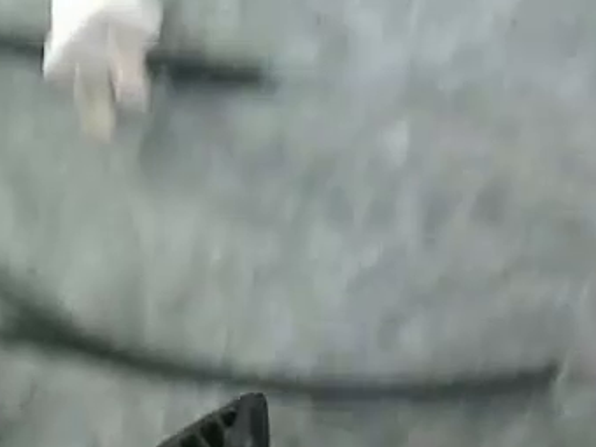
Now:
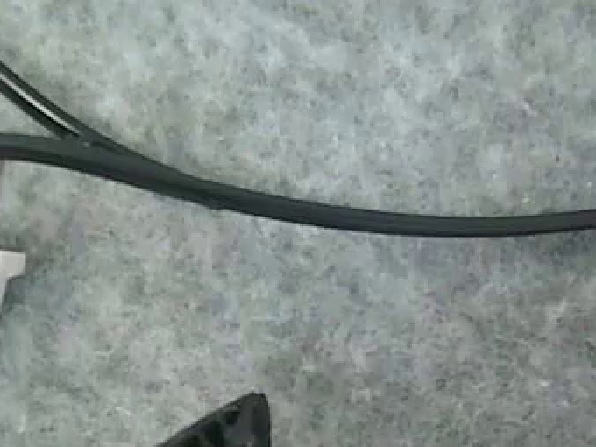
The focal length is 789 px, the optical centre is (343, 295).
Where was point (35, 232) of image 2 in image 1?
[0, 410]
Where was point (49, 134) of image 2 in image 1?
[17, 322]
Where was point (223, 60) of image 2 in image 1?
[172, 257]
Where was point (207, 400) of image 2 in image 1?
out of view
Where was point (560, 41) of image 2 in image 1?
[460, 232]
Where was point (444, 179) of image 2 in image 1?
[369, 348]
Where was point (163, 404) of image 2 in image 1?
out of view
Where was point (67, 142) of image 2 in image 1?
[33, 329]
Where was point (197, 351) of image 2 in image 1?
out of view
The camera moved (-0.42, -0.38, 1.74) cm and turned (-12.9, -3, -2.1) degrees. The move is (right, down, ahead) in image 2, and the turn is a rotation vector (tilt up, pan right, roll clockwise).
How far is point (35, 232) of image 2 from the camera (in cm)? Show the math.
In image 1: (0, 410)
Lens distortion: small
Corrected for the turn = (0, 410) rotated by (12.9, 3, 2.1) degrees = (49, 219)
Disparity in x = 49 - 35 = 14 px
Pixels from centre = 49 - 343 = -294 px
Depth = (focal length * move right - pixels from centre * move ahead) / disparity = (789 * (-0.42) - (-294) * 1.74) / 14 = (-331.38 - (-511.56)) / 14 = 180.18 / 14 = 12.9 cm
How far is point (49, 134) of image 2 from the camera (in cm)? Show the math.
In image 1: (17, 322)
Lens distortion: small
Corrected for the turn = (17, 322) rotated by (12.9, 3, 2.1) degrees = (61, 132)
Disparity in x = 61 - 49 = 12 px
Pixels from centre = 61 - 343 = -282 px
Depth = (focal length * move right - pixels from centre * move ahead) / disparity = (789 * (-0.42) - (-282) * 1.74) / 12 = (-331.38 - (-490.68)) / 12 = 159.3 / 12 = 13.3 cm
